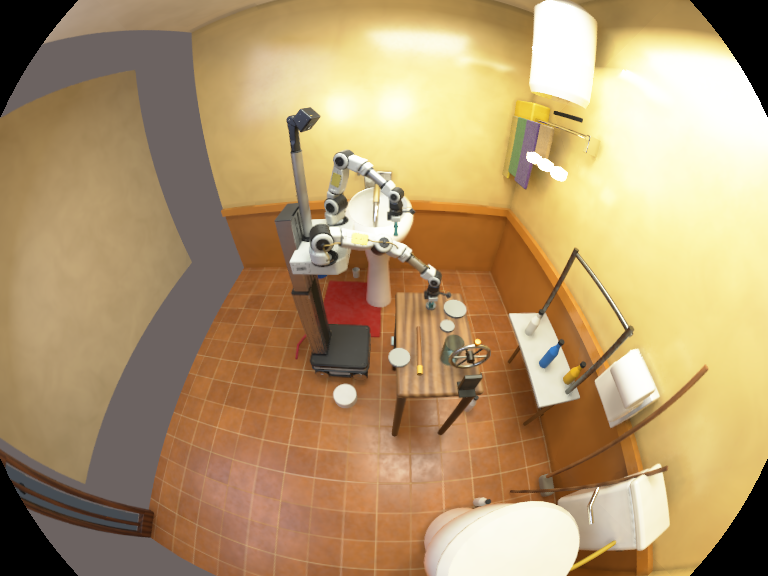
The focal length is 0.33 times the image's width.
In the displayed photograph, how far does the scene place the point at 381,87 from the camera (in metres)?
1.646

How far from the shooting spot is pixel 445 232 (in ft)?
8.643

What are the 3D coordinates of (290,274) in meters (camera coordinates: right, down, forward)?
(-0.509, -0.073, 1.314)

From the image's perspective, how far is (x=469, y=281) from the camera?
2.841 metres

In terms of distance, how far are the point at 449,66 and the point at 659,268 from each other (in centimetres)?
206.0

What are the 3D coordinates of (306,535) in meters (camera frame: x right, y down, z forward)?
(-0.506, 1.615, 1.029)

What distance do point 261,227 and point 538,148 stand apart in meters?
2.827

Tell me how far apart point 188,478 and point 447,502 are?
195.9 cm

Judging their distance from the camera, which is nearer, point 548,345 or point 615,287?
point 615,287

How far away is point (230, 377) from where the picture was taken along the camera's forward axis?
74.08 inches

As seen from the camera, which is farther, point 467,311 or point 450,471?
point 467,311

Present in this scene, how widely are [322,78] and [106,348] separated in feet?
11.416

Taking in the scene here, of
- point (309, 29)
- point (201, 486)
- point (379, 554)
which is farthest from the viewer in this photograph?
point (309, 29)

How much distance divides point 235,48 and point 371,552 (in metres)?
4.022

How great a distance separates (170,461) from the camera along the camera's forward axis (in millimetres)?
1200

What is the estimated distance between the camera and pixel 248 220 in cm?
253.5

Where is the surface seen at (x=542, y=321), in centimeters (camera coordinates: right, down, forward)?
(115.9, 24.5, 159.2)

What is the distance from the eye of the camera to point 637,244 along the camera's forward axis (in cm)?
82.8

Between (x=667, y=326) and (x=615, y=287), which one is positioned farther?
(x=615, y=287)

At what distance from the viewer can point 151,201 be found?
2129 millimetres

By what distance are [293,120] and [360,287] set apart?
204.2 centimetres

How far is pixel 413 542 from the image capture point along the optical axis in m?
1.024

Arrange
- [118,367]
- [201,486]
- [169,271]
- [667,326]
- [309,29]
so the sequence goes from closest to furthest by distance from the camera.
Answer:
[667,326], [201,486], [309,29], [118,367], [169,271]
